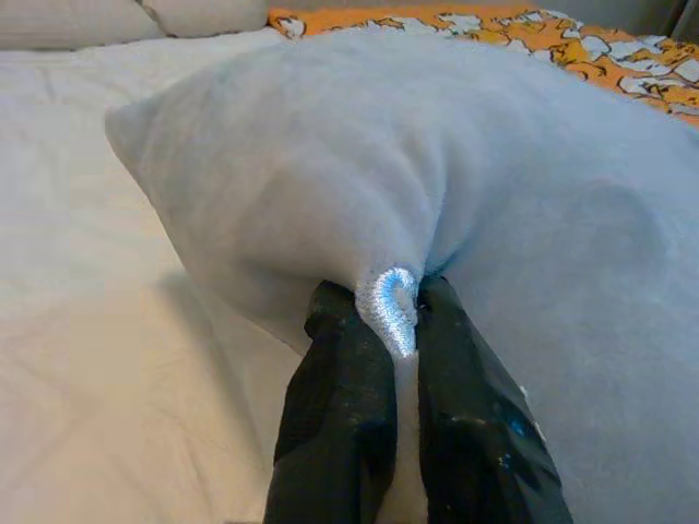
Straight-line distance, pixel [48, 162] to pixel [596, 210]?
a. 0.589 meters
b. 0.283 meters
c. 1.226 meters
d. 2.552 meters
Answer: a
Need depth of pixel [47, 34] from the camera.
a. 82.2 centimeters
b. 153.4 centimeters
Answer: a
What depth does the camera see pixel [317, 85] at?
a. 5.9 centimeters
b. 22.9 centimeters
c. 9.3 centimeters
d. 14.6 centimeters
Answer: d
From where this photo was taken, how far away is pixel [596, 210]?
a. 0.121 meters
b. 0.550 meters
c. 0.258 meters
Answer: a
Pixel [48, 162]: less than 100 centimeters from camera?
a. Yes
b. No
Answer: a
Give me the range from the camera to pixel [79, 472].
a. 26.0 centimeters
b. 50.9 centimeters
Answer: a
